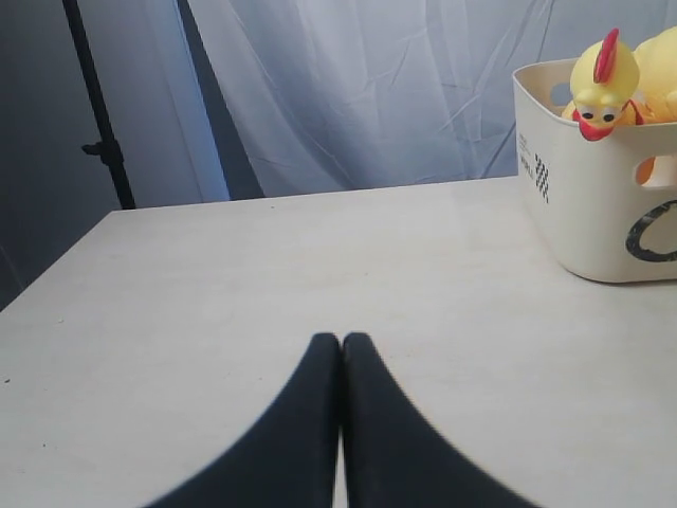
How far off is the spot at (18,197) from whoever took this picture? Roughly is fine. 121 centimetres
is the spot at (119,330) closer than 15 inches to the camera no
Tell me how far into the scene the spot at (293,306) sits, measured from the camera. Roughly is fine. 49 centimetres
